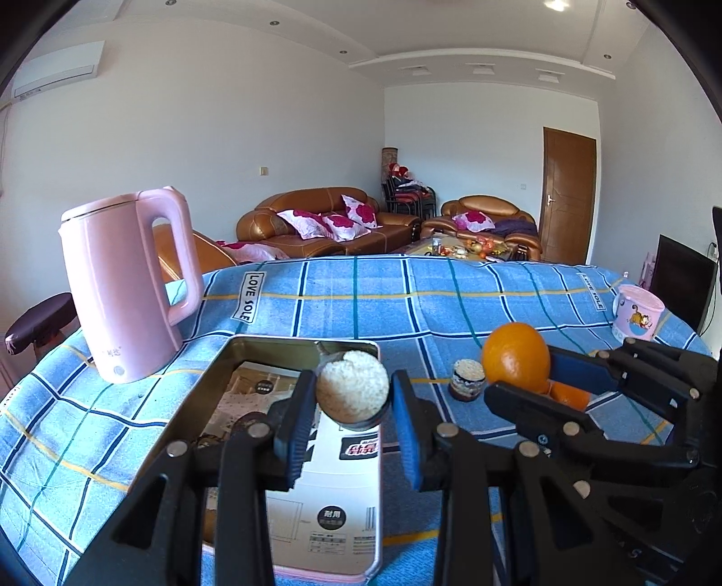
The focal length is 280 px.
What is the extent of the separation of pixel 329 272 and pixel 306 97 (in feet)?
10.609

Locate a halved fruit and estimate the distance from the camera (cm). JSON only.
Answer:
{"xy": [352, 391], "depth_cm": 11.2}

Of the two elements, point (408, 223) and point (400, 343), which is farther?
point (408, 223)

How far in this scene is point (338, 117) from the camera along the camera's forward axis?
3.035 m

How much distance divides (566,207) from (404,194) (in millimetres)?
2533

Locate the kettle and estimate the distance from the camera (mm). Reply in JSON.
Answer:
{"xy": [127, 289], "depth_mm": 233}

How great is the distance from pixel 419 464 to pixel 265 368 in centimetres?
23.4

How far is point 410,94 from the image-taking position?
3457 millimetres

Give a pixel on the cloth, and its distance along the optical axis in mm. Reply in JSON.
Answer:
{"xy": [406, 298], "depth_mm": 394}

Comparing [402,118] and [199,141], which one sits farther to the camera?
[402,118]

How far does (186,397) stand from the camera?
0.583 ft

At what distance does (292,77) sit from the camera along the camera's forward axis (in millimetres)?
2239

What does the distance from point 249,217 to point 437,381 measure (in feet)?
8.011

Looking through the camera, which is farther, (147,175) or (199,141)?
(199,141)

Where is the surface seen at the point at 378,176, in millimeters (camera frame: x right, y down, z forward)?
(416, -2129, 4082)

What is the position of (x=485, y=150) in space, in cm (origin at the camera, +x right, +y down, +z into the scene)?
(198.0, -236.2, 329.4)

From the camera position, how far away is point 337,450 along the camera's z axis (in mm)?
195

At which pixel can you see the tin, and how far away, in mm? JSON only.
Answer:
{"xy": [208, 388], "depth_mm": 213}

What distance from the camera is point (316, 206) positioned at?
2739mm

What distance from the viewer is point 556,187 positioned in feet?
9.708

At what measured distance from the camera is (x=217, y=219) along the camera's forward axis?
7.108 feet
